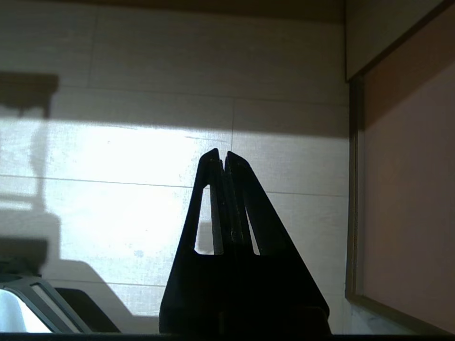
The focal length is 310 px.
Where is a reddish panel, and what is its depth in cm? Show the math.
Position in the image: (431, 189)
Edges: (429, 23), (429, 322)
Apparent span = 322 − 23 = 299 px
Real span ≈ 43.3 cm
Distance = focal length × real span / apparent span = 310 × 43.3 / 299 = 44.9 cm
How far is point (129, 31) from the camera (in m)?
0.665
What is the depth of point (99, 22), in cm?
66.5
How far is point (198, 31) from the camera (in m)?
0.672
